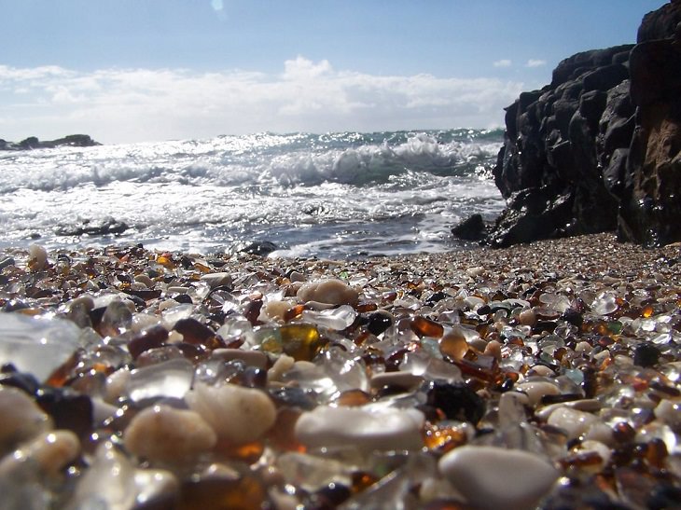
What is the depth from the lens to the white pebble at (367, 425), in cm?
10.0
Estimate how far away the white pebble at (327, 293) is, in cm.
22.2
